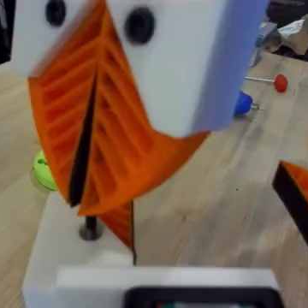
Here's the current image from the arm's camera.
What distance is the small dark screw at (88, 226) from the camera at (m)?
It's about 0.130m away.

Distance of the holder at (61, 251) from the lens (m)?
It's about 0.120m away.

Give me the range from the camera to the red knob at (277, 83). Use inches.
Its depth is about 27.6in.

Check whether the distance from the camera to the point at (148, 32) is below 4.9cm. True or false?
False

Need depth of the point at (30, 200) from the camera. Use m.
I'd say 0.371m.

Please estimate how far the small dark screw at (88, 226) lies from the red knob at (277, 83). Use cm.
Roughly 66.8cm.

